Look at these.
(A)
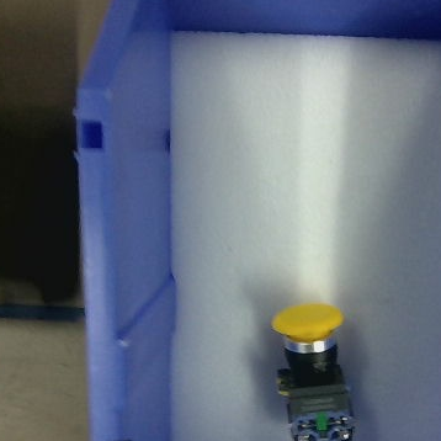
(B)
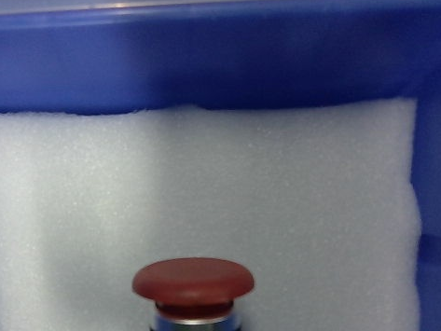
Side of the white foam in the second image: right.
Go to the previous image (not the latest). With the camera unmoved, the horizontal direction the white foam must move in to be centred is left.
